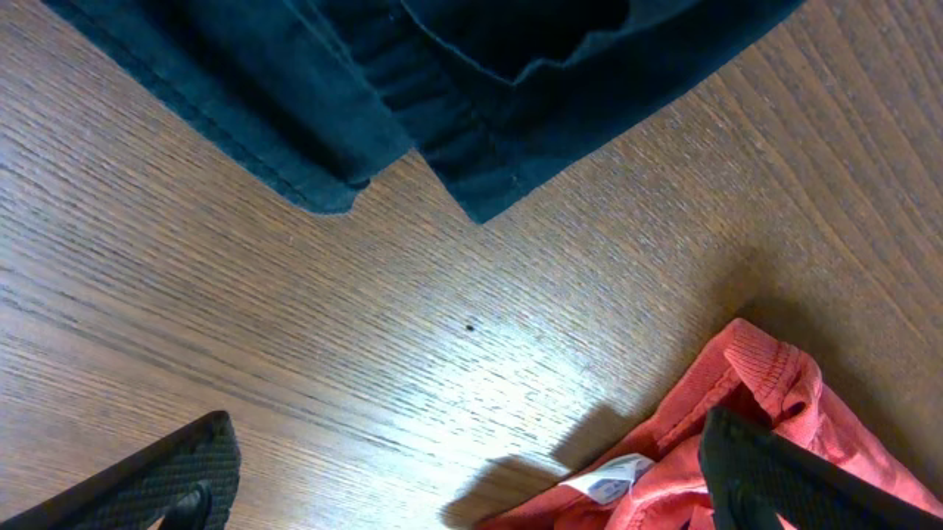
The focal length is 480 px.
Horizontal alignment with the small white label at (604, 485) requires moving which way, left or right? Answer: right
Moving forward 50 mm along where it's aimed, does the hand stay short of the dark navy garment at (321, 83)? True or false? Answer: false
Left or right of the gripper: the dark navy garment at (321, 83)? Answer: left
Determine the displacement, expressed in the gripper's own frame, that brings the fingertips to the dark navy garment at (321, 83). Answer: left: 2.7 cm, up: 6.4 cm, forward: 2.5 cm
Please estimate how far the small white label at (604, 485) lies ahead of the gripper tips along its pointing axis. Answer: about 7.1 cm
